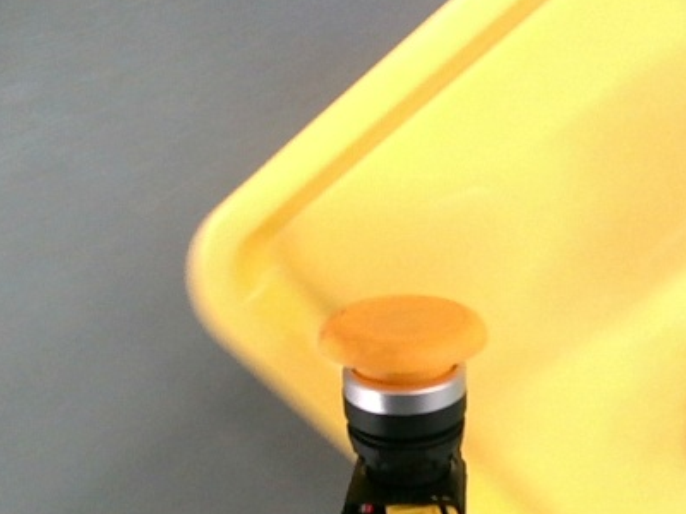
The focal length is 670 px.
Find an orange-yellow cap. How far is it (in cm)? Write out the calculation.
Location: (403, 338)
Edges: (319, 340), (484, 340)
Size in pixels = 484 - 319 = 165 px
Real size ≈ 3.9 cm
Depth = focal length × real size / size in pixels = 670 × 3.9 / 165 = 15.8 cm
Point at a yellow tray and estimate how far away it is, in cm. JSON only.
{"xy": [655, 127], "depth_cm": 26.9}
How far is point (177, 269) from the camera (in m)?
0.28
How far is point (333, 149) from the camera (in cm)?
24.2
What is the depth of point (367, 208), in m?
0.27
